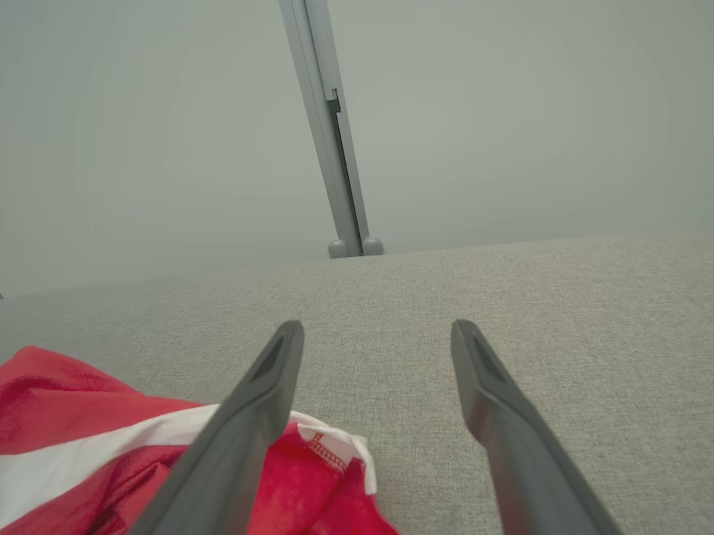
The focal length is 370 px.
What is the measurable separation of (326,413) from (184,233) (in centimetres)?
70.0

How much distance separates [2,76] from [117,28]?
0.265 m

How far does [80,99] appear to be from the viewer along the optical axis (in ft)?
2.260

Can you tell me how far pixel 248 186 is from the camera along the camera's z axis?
730mm

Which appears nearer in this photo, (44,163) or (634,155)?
(634,155)

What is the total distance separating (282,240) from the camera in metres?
0.780

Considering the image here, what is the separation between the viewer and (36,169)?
77.3 centimetres

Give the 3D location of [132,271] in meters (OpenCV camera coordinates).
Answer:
(-0.528, 0.010, 0.878)

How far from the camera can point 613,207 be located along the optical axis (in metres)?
0.632

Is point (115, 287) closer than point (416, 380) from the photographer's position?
No

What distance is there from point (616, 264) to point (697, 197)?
0.461 meters

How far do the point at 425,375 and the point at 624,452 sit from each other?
4.46 inches

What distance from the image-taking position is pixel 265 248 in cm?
79.6

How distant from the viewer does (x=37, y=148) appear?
2.454 ft

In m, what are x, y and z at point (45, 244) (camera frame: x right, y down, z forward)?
(-0.729, -0.054, 0.875)

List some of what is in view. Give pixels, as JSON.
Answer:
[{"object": "garment", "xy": [80, 445]}]

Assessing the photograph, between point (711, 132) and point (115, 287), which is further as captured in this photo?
point (711, 132)

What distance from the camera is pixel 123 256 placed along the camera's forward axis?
2.825ft
